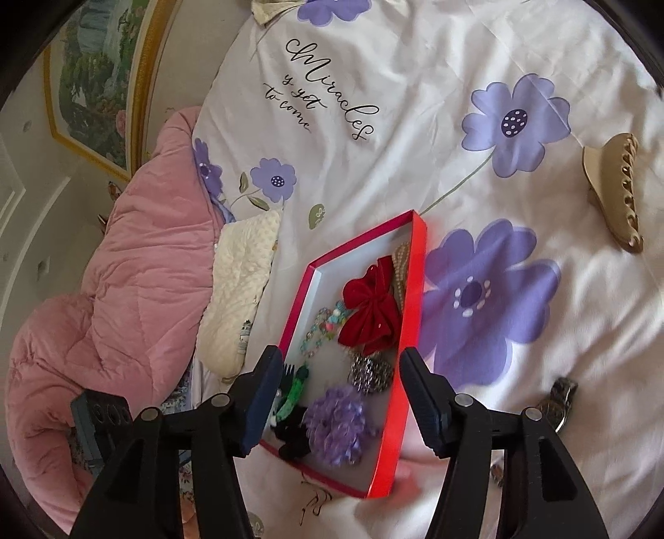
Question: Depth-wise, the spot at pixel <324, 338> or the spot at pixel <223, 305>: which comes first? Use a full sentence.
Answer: Between the spot at pixel <324, 338> and the spot at pixel <223, 305>, the one that comes first in depth is the spot at pixel <324, 338>.

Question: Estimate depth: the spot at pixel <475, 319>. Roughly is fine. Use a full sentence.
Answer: The spot at pixel <475, 319> has a depth from the camera of 185 mm.

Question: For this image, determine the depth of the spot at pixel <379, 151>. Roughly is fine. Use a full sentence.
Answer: From where the picture was taken, the spot at pixel <379, 151> is about 382 mm away.

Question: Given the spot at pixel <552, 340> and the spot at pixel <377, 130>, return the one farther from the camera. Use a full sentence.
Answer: For the spot at pixel <552, 340> versus the spot at pixel <377, 130>, the deeper object is the spot at pixel <377, 130>.

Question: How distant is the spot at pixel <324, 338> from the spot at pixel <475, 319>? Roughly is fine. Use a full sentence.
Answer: Between the spot at pixel <475, 319> and the spot at pixel <324, 338>, the distance is 196 mm.

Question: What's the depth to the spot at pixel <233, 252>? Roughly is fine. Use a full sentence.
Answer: Looking through the camera, the spot at pixel <233, 252> is about 696 mm away.

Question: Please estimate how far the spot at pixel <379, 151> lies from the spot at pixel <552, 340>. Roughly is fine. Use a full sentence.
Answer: Measured point to point, the spot at pixel <379, 151> and the spot at pixel <552, 340> are 372 mm apart.

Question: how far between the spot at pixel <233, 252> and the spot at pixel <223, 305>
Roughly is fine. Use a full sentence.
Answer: The 3D distance between the spot at pixel <233, 252> and the spot at pixel <223, 305> comes to 166 mm.

